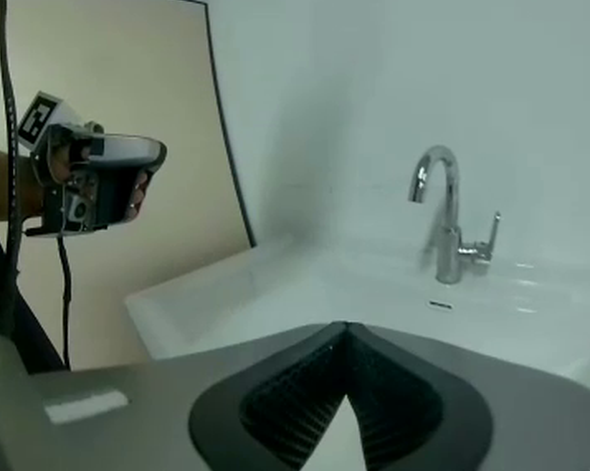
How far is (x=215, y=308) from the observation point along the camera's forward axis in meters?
0.493

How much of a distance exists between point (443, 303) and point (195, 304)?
1.582 feet

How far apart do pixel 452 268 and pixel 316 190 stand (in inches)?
16.73

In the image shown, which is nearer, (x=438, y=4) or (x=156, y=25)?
(x=438, y=4)

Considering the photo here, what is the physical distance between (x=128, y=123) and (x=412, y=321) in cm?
99.4

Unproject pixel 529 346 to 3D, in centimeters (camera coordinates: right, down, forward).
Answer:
(33.7, 18.4, 26.4)

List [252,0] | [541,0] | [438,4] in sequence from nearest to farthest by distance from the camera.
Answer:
[541,0] < [438,4] < [252,0]

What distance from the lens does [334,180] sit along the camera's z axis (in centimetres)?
65.8

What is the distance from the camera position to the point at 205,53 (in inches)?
35.52

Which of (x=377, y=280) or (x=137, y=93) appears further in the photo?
(x=137, y=93)

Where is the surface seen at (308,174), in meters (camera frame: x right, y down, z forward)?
(0.035, -0.179, 0.722)

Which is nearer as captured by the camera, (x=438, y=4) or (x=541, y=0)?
(x=541, y=0)

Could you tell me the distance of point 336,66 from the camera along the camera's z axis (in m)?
0.541

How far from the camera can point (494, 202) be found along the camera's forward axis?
14.98 inches

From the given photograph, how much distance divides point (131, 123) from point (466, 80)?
0.983 m

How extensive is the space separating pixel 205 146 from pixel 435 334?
95.1cm

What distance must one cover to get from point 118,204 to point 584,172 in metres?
0.709

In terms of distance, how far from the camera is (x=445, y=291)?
1.441ft

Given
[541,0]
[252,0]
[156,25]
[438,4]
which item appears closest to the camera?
[541,0]

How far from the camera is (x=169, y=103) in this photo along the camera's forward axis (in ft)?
2.732

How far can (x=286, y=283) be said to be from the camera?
0.568 m

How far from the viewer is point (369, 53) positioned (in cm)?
46.7

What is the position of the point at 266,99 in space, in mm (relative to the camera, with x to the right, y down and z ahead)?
(-107, -439, 761)
